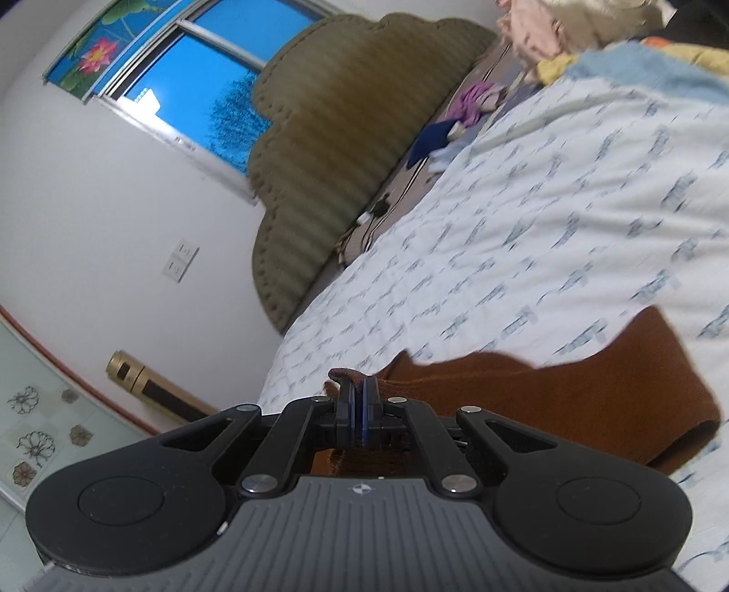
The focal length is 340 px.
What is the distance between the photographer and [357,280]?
0.716 metres

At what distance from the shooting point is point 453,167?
2.067ft

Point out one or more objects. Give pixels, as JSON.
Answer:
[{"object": "window", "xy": [192, 91]}]

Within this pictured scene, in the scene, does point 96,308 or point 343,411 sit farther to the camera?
point 96,308

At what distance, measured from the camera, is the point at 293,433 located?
0.076 m

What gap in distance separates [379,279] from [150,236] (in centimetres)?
108.8

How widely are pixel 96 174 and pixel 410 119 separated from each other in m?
1.457

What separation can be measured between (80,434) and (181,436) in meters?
1.396

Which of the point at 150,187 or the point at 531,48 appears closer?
the point at 531,48

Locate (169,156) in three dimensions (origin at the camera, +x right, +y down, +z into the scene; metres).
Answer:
(-0.816, -0.635, 1.187)

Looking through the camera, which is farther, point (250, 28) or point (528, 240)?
point (250, 28)

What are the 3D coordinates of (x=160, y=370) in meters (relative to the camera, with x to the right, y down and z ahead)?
(-0.858, 0.279, 1.261)

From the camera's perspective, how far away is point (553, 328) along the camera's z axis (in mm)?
258

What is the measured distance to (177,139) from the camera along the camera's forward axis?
47.23 inches

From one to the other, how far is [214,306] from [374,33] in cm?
151.4

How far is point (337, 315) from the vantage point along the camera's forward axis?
71.4 cm

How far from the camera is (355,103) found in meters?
1.314

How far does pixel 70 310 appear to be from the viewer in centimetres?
110.5
